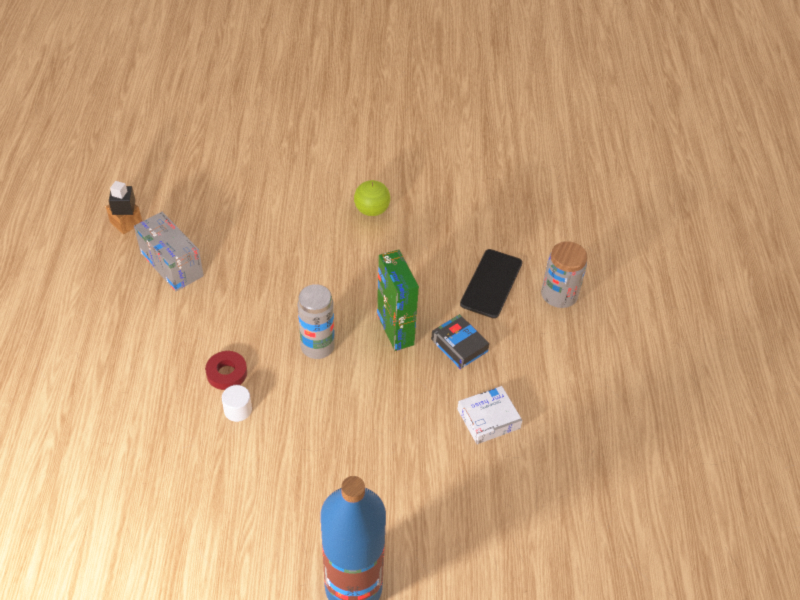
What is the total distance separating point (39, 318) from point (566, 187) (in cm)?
108.5

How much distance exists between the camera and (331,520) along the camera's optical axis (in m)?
1.266

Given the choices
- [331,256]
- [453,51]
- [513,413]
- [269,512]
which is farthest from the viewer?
[453,51]

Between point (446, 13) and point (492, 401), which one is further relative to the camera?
point (446, 13)

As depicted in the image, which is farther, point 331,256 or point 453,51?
point 453,51

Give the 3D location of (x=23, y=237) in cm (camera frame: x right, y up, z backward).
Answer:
(-74.1, 12.3, -190.3)

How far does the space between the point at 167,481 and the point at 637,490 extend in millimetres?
770

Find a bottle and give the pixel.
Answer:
(353, 542)

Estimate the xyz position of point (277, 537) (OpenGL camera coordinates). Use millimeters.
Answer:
(-192, -373, -1519)

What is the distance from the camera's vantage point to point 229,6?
7.945 ft

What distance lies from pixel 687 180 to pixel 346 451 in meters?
0.981

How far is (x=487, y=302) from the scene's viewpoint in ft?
5.997

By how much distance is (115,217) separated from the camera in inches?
74.57

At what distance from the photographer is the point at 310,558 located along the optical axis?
149.9cm

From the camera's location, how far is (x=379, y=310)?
1.782m

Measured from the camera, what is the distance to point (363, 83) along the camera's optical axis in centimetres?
224.5

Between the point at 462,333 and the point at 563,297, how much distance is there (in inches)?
8.23

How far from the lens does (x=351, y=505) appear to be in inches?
48.84
